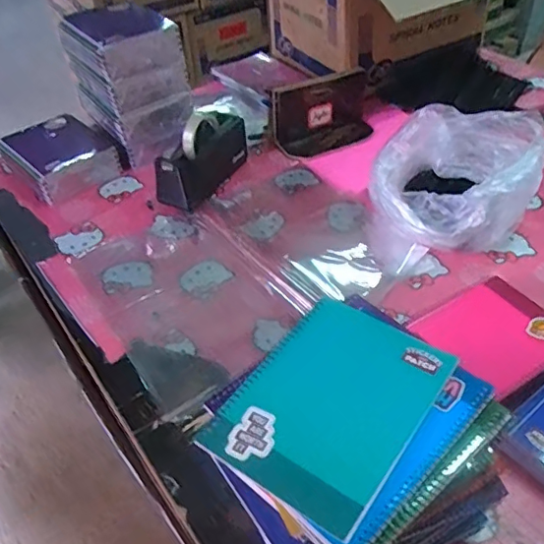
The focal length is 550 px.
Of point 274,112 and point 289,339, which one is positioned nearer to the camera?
point 289,339

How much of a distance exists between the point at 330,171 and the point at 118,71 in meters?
0.438

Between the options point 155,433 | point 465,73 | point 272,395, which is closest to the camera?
point 272,395

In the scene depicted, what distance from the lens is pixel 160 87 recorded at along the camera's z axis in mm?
1095

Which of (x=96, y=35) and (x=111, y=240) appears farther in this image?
(x=96, y=35)

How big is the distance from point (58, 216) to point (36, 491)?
1.000 meters

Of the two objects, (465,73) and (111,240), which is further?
(465,73)

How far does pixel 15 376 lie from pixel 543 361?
1.705 meters

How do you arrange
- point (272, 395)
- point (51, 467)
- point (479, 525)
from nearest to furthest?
1. point (272, 395)
2. point (479, 525)
3. point (51, 467)

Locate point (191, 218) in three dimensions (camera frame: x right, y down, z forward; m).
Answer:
(-0.149, -0.097, 1.030)

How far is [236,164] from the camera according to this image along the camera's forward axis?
44.18 inches

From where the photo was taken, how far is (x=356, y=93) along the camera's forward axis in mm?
1251

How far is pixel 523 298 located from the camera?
29.79 inches

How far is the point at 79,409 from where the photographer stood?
1.715 meters

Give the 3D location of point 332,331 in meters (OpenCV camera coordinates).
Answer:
(0.057, 0.056, 0.523)

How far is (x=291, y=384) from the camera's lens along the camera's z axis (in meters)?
0.490

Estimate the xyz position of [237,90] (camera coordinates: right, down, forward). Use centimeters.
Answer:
(-9.0, -47.8, 148.2)

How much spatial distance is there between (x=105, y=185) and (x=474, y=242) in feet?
2.297

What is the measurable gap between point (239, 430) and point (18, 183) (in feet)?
2.841

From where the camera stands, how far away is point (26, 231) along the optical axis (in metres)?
1.011

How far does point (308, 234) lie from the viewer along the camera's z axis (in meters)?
0.971

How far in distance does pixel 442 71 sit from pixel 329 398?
3.878ft

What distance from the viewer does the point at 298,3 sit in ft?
4.489
